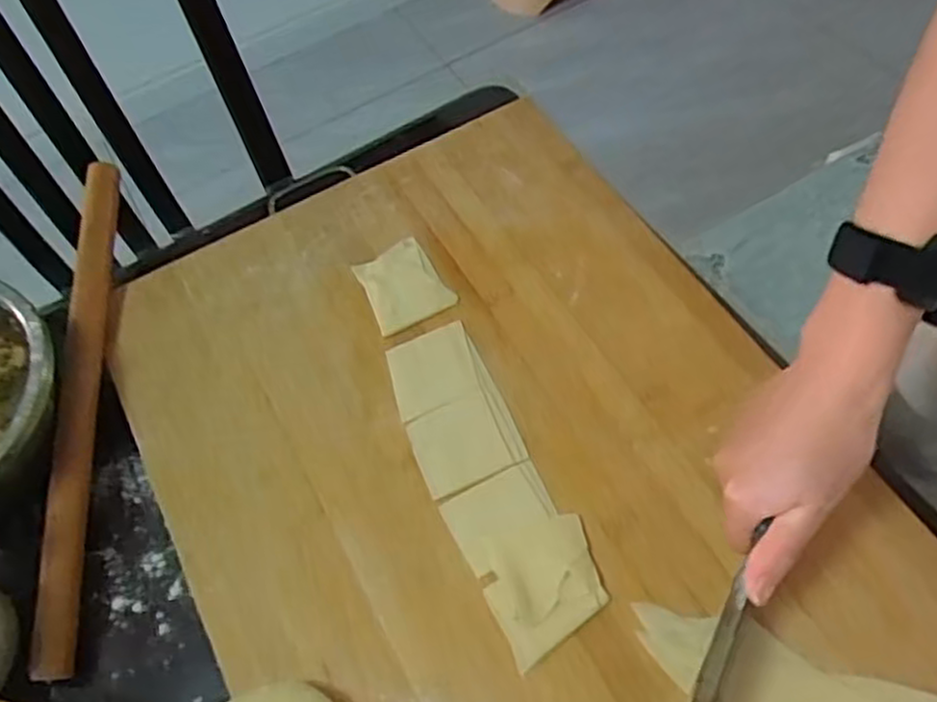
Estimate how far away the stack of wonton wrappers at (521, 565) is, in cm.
46.3
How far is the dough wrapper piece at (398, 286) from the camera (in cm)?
57.6
